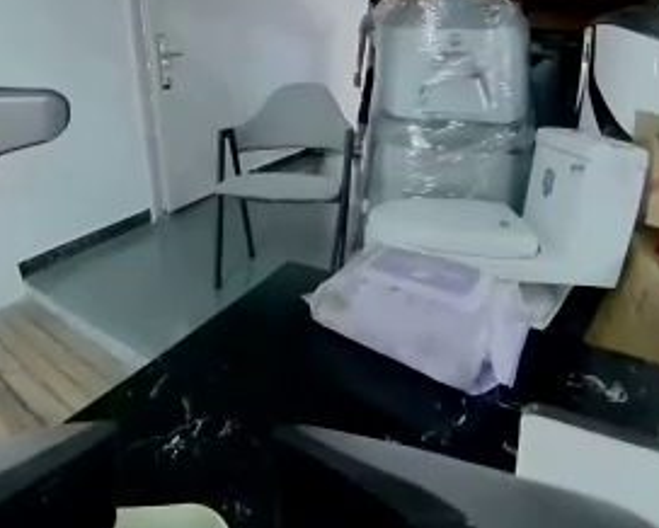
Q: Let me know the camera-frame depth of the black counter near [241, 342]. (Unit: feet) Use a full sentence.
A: The camera sees the black counter near [241, 342] at a depth of 1.1 feet.
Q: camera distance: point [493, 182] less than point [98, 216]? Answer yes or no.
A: Yes
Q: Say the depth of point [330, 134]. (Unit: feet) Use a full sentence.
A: Along the camera's viewing axis, point [330, 134] is 4.9 feet out.
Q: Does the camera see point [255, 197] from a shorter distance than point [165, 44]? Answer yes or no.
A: Yes
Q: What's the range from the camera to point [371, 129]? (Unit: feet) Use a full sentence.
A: The depth at point [371, 129] is 4.5 feet.
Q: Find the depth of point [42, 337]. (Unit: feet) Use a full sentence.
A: From the lens, point [42, 337] is about 3.9 feet away.
